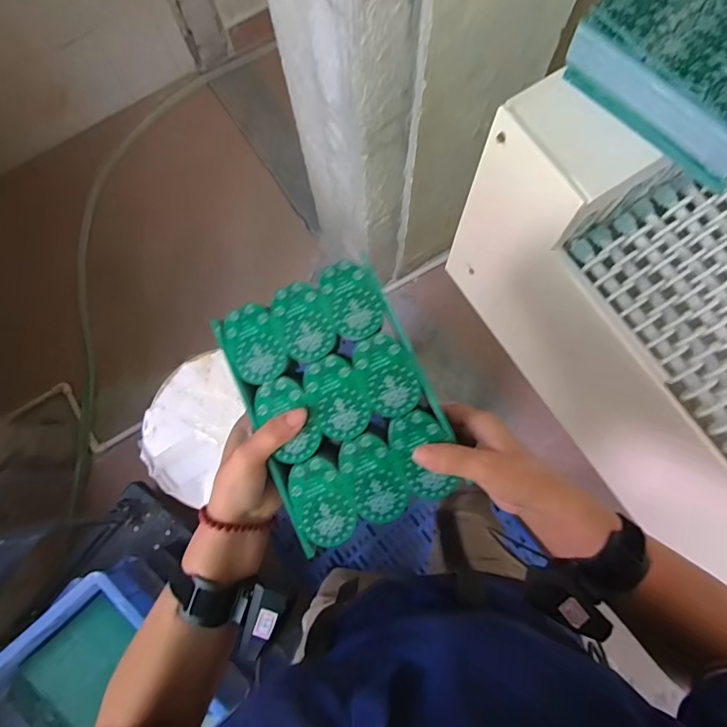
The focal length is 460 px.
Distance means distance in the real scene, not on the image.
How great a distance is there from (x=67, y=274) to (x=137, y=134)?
0.613 metres

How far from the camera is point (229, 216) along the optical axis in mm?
1904

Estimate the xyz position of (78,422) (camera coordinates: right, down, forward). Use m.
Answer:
(-0.934, 0.193, 1.505)

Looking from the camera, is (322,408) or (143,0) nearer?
(322,408)

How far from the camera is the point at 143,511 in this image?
1294 millimetres

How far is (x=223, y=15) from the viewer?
1744mm

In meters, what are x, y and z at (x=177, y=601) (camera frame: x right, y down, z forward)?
(-0.152, 0.194, 0.375)

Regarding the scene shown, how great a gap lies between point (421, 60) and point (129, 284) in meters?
1.413

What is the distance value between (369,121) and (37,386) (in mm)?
1676

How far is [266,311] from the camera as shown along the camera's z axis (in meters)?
0.396

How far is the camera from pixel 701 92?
44.0cm

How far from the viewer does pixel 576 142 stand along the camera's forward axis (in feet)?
1.996

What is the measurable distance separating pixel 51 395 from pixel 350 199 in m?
1.226

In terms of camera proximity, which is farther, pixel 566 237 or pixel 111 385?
pixel 111 385

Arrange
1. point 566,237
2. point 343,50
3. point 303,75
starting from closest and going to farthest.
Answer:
1. point 566,237
2. point 343,50
3. point 303,75

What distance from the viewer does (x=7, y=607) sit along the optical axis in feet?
3.822

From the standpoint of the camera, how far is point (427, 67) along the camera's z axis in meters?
0.743

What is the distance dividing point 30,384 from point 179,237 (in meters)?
0.799

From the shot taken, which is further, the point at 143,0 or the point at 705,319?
the point at 143,0

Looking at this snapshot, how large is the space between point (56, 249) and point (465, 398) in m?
1.609

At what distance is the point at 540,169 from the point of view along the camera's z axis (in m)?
0.518

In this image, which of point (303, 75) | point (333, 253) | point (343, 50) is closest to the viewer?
point (343, 50)

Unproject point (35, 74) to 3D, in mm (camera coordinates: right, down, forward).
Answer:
(-1105, -973, 1547)
